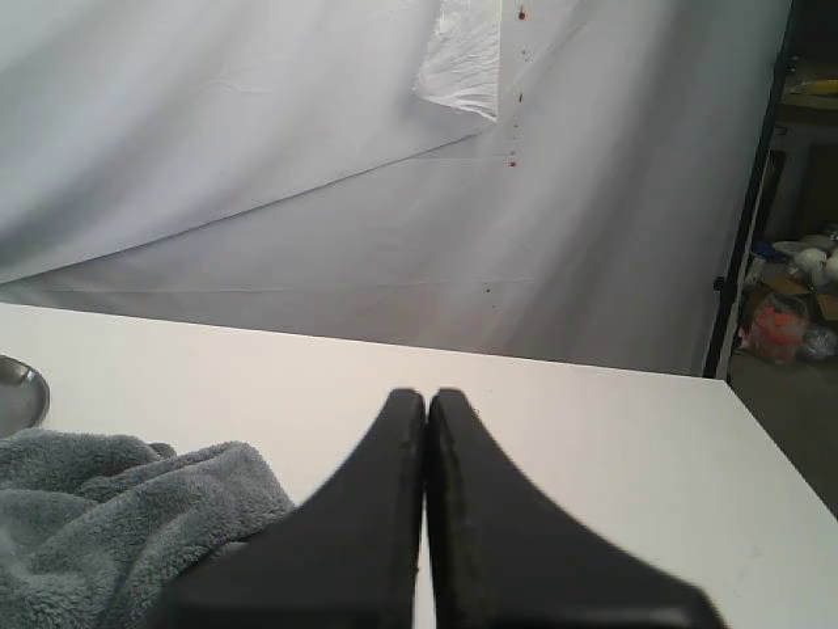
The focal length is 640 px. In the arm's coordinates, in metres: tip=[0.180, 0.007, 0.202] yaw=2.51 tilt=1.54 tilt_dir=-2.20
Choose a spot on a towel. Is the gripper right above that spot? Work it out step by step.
Towel: at (106, 516)
Spot straight below the gripper: below the picture
Gap right in the picture ≈ -0.148 m
Gap up in the picture ≈ 0.172 m
Picture right, in the arm's axes = (cos(yaw), sin(yaw)) = (cos(2.51), sin(2.51)) = (-0.807, 0.590)
Picture up, in the arm's axes = (-sin(yaw), cos(yaw)) = (-0.590, -0.807)
Move = gap right · picture right + gap up · picture up = -0.148 · (-0.807, 0.590) + 0.172 · (-0.590, -0.807) = (0.018, -0.226) m
Goal = tip + move = (0.180, 0.007) + (0.018, -0.226) = (0.198, -0.219) m
Distance to move = √(0.018² + (-0.226)²) = 0.227 m
Lined up (within 0.02 m)? 0.227 ≥ 0.02, so no
